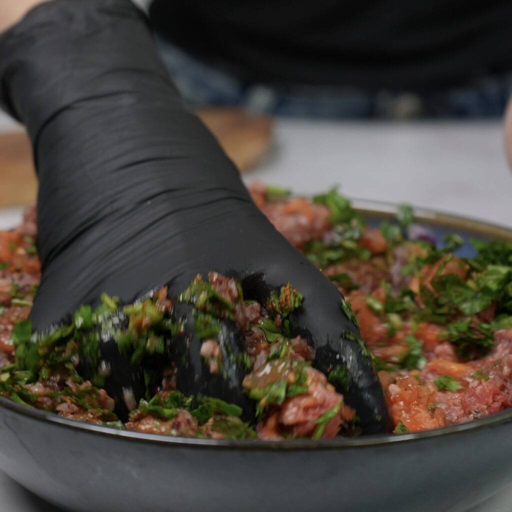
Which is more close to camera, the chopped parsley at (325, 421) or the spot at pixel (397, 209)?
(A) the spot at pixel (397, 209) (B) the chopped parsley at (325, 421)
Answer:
B
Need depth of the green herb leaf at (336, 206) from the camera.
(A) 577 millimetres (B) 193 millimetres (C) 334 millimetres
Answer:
A
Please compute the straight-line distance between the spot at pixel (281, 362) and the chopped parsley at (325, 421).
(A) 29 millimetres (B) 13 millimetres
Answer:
A
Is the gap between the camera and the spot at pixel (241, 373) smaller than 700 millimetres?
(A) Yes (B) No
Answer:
A
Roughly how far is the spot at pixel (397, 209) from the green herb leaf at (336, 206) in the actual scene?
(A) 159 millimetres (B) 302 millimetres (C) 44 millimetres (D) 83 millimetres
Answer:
C
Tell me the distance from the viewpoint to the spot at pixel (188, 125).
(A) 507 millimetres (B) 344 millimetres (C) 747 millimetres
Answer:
A
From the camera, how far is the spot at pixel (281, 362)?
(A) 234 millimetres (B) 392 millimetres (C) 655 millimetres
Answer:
B
